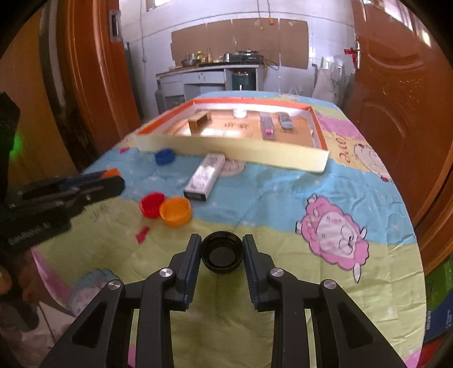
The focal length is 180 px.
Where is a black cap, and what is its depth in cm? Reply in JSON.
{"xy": [221, 252], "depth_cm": 12.2}
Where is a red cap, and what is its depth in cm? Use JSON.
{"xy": [152, 204], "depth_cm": 17.7}
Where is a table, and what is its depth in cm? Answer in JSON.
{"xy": [330, 295], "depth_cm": 5.8}
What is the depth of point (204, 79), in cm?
154.6
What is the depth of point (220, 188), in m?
0.192
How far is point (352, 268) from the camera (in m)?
0.107
